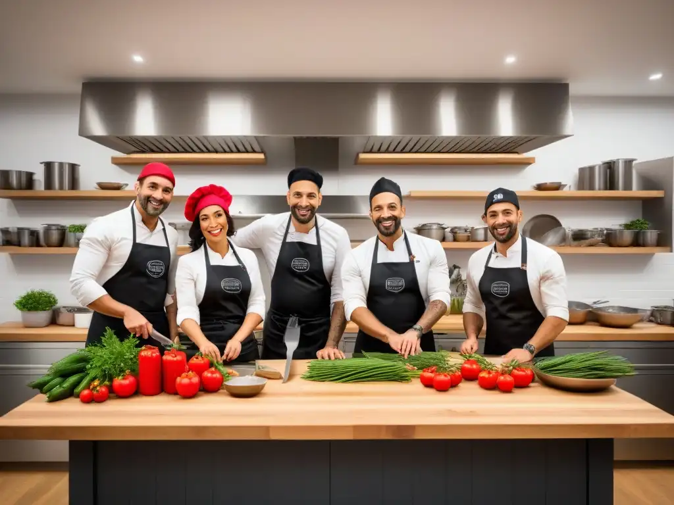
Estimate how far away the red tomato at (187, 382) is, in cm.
182.1
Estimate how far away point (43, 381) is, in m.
1.84
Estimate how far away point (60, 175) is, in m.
4.31
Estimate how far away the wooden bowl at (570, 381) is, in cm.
191.2
